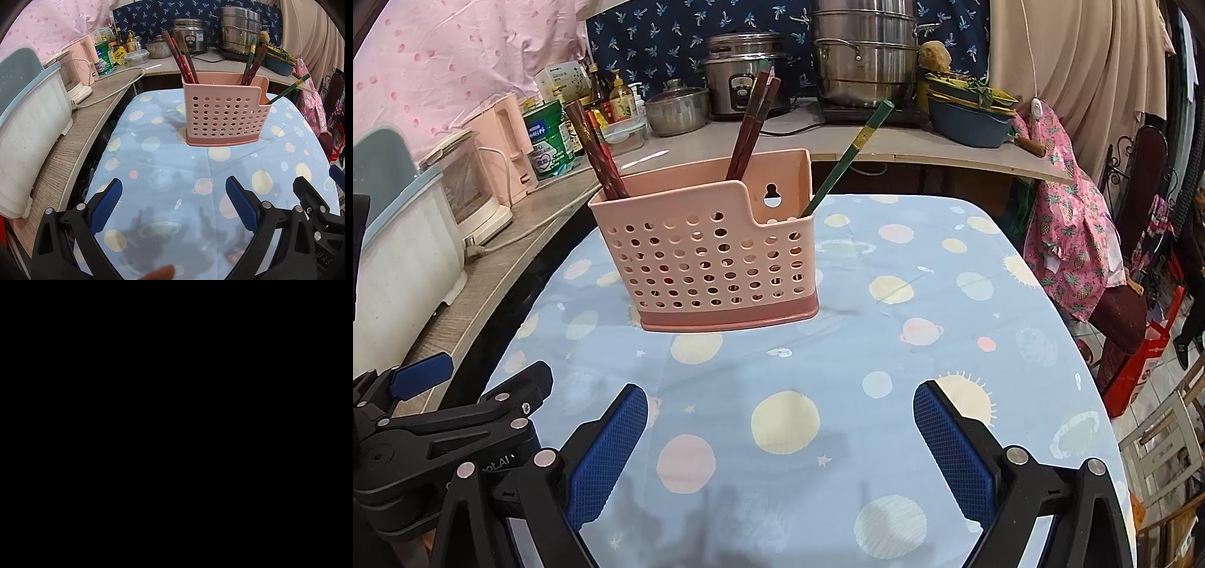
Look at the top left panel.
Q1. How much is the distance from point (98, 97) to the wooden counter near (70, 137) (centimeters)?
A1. 18.6

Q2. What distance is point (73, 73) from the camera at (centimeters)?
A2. 39.3

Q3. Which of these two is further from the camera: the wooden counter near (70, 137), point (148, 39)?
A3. point (148, 39)

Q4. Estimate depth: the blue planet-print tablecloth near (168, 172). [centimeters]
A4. 25.9

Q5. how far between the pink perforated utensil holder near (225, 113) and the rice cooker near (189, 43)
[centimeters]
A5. 69.9

